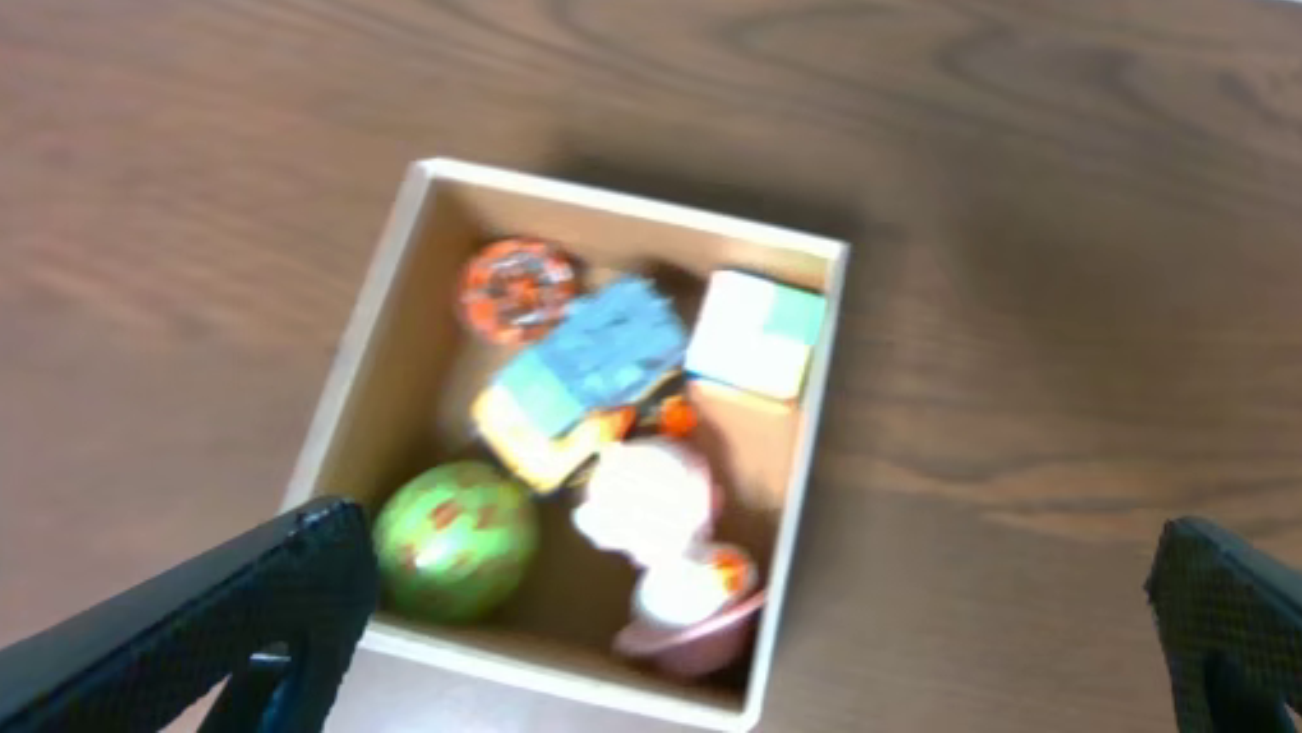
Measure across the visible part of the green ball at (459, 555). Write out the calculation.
Actual size ≈ 6.6 cm
Edges: (442, 465), (472, 618)
Size in the image = √((472 − 442)² + (618 − 465)²) = 156 px
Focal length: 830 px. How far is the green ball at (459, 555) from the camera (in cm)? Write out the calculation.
Depth = focal length × actual size ÷ size in the image = 830 × 6.6 ÷ 156 = 35.1 cm
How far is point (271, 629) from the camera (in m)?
0.079
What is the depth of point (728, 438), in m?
0.420
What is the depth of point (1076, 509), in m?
0.411
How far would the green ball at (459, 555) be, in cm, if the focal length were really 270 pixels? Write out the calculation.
Depth = focal length × actual size ÷ size in the image = 270 × 6.6 ÷ 156 = 11.4 cm
